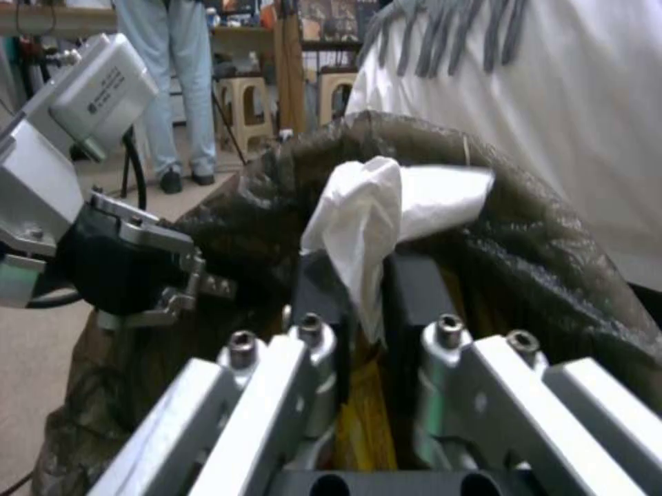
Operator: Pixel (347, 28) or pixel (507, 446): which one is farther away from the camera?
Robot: Of the pair pixel (347, 28) and pixel (507, 446), the one farther out is pixel (347, 28).
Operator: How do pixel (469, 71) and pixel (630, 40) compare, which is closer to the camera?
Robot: Between pixel (630, 40) and pixel (469, 71), the nearer to the camera turns out to be pixel (630, 40).
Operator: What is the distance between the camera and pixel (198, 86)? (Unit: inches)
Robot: Looking through the camera, pixel (198, 86) is about 56.1in away.
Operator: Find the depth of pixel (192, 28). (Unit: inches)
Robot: Pixel (192, 28) lies at roughly 53.2in from the camera.
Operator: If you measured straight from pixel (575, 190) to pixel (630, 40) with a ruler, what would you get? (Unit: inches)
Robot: Pixel (575, 190) and pixel (630, 40) sit about 3.8in from each other.
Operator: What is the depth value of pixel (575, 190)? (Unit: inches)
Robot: In this image, the depth of pixel (575, 190) is roughly 12.5in.
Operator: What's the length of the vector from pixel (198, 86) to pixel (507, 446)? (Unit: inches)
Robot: Measured point to point, pixel (198, 86) and pixel (507, 446) are 62.3in apart.
